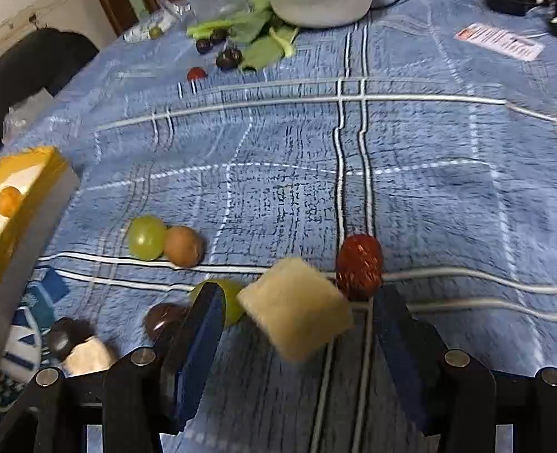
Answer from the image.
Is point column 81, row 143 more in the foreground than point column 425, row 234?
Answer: no
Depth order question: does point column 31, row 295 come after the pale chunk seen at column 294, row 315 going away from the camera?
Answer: yes
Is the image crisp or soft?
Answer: Soft and slightly blurry
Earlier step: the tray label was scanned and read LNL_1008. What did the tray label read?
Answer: LNL_1008
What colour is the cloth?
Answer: Blue with whitish lines
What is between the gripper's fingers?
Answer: A pale, angular chunk
